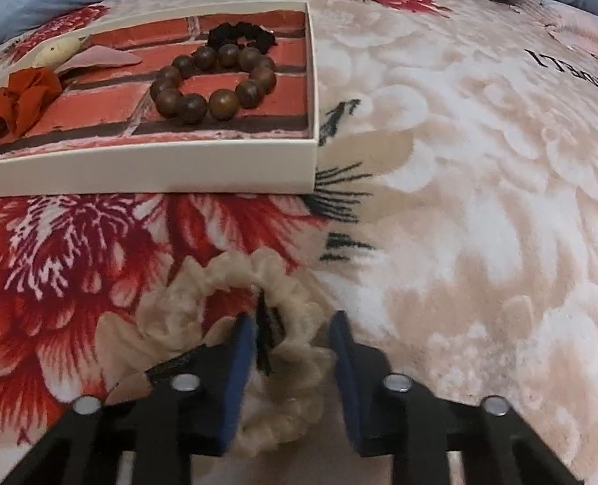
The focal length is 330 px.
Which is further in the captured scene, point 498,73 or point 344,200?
point 498,73

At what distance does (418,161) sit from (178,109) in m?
0.147

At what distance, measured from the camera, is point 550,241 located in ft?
0.465

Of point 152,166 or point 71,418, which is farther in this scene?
point 152,166

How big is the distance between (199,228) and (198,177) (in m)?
0.025

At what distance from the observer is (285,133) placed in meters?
0.190

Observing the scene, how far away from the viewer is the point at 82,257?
0.141 meters

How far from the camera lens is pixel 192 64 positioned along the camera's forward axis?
0.730ft

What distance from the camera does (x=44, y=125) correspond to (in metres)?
0.204

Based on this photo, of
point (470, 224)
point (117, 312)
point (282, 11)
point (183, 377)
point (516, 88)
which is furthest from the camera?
point (282, 11)

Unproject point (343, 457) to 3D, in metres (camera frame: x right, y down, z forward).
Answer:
(0.016, 0.075, 0.098)

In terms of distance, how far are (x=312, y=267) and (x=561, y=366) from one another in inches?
4.90

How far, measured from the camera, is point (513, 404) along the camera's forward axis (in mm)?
101

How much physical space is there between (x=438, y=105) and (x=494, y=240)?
11.4 centimetres

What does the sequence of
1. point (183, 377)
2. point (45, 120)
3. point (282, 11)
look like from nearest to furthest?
point (183, 377) < point (45, 120) < point (282, 11)

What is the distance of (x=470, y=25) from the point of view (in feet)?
1.133

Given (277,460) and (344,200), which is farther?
(344,200)

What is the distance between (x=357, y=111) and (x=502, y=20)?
486 millimetres

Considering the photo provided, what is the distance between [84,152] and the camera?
0.135 m

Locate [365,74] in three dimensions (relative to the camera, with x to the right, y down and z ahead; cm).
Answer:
(5.3, -13.1, 23.4)

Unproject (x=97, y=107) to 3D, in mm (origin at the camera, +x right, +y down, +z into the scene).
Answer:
(-159, -106, 213)

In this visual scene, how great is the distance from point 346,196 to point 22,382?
0.183 metres

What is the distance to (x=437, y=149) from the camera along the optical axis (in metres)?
0.182
